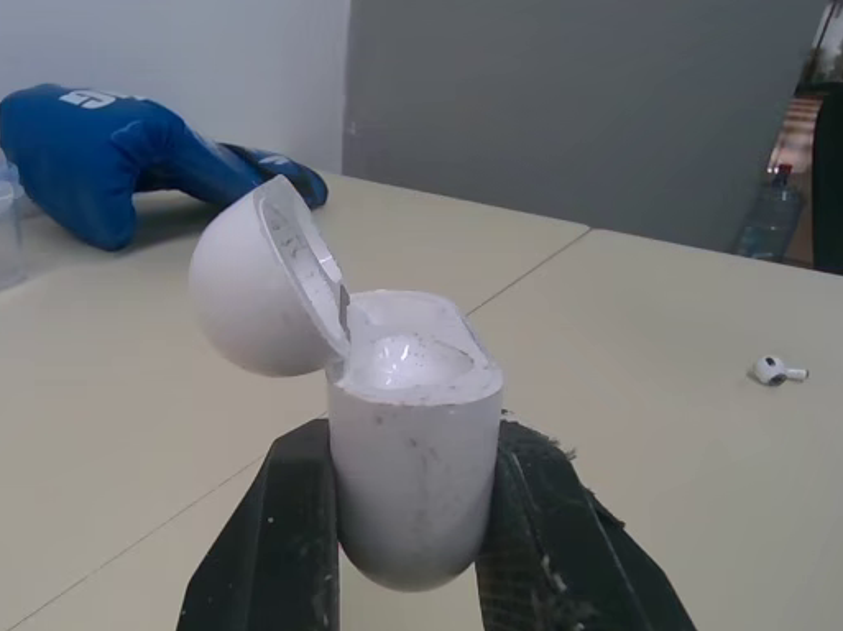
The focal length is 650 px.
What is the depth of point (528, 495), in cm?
7.1
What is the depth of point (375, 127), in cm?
91.2
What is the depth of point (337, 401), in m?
0.07
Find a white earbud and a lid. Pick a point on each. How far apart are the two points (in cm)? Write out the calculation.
White earbud: pixel (771, 372), depth ≈ 38.3 cm
Lid: pixel (268, 290), depth ≈ 7.1 cm
Difference in the image plane ≈ 26.2 cm
Depth difference = 38.3 − 7.1 = 31.2 cm
Total distance = √(difference in the image plane² + depth difference²) = √(26.2² + 31.2²) = 40.7 cm
